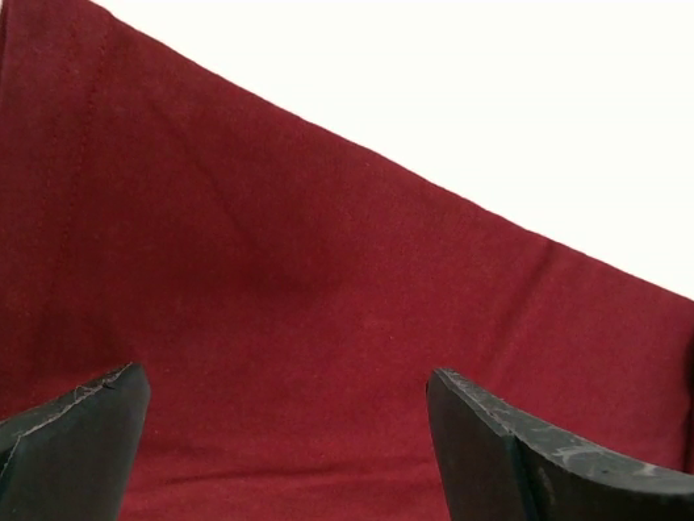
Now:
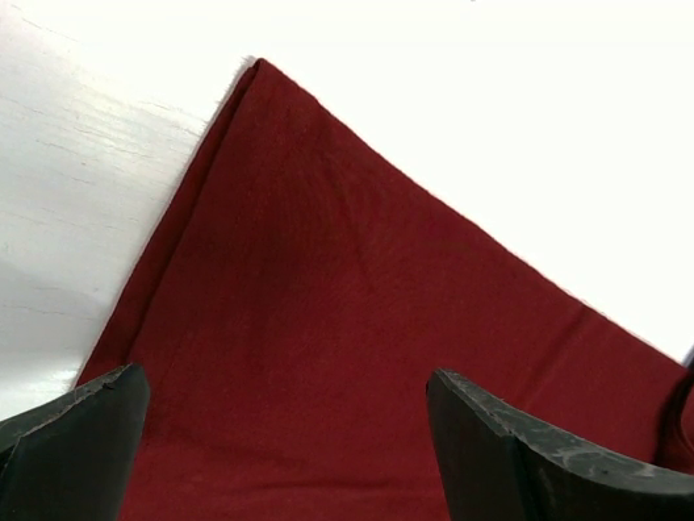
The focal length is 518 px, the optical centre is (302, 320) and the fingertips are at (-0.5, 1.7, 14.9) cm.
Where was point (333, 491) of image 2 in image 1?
[265, 481]
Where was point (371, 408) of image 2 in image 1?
[290, 383]
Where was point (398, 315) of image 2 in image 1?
[298, 271]
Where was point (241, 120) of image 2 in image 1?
[15, 48]
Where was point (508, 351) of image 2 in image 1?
[457, 304]
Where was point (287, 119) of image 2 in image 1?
[74, 39]
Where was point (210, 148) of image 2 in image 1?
out of view
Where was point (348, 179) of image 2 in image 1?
[183, 109]
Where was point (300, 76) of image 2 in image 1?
out of view
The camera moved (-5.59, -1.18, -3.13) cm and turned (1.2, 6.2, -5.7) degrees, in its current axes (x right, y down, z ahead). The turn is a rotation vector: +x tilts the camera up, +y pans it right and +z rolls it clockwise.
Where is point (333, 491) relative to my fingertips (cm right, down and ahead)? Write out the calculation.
Match in image 1: (265, 481)
Lens distortion: small
With the camera's turn undone = (265, 481) rotated by (-1.2, -6.2, 5.7) degrees = (191, 488)
Parallax in x = 191 − 333 = -142 px
Pixels from centre = 191 − 302 = -111 px
Depth = (focal length × move right − pixels from centre × move ahead) ÷ parallax = (518 × (-5.59) − (-111) × (-3.13)) ÷ (-142) = (-2895.62 − 347.43) ÷ (-142) = -3243.05 ÷ (-142) = 22.8 cm
Right of the camera = (x − centre x) × depth ÷ focal length = (333 − 302) × 22.8 ÷ 518 = 1.4 cm
Down from the camera = (y − centre y) × depth ÷ focal length = (491 − 320) × 22.8 ÷ 518 = 7.5 cm
From the fingertips = (right, down, depth) − fingertips = (1.4, 7.5, 22.8) − (-0.5, 1.7, 14.9) = (1.9, 5.8, 7.9) cm
Is that point where the fingertips would close? no
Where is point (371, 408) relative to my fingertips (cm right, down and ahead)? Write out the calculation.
Match in image 1: (290, 383)
Lens distortion: small
With the camera's turn undone = (290, 383) rotated by (-1.2, -6.2, 5.7) degrees = (227, 390)
Parallax in x = 227 − 371 = -144 px
Pixels from centre = 227 − 302 = -75 px
Depth = (focal length × move right − pixels from centre × move ahead) ÷ parallax = (518 × (-5.59) − (-75) × (-3.13)) ÷ (-144) = (-2895.62 − 234.75) ÷ (-144) = -3130.37 ÷ (-144) = 21.7 cm
Right of the camera = (x − centre x) × depth ÷ focal length = (371 − 302) × 21.7 ÷ 518 = 2.9 cm
Down from the camera = (y − centre y) × depth ÷ focal length = (408 − 320) × 21.7 ÷ 518 = 3.7 cm
From the fingertips = (right, down, depth) − fingertips = (2.9, 3.7, 21.7) − (-0.5, 1.7, 14.9) = (3.4, 2.0, 6.8) cm
Is that point where the fingertips would close? no
